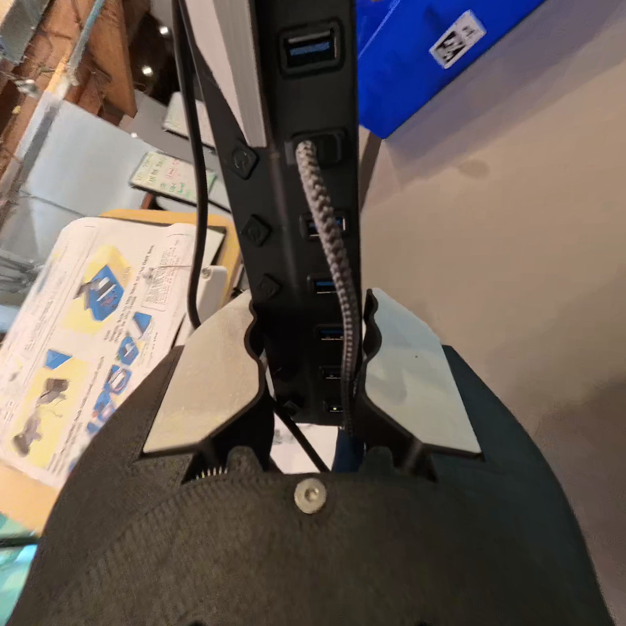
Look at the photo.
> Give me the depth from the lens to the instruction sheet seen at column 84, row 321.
around 294 millimetres
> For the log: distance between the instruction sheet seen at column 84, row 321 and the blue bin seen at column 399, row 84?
around 458 millimetres
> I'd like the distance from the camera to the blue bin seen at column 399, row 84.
around 314 millimetres
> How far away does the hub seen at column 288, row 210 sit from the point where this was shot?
around 87 millimetres
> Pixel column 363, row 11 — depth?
around 399 millimetres
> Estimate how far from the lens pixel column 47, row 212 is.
around 3368 millimetres
